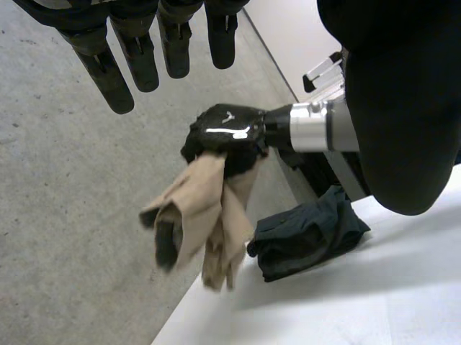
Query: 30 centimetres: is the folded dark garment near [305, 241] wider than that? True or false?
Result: False.
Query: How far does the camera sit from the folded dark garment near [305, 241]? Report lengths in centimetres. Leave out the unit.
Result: 54.8
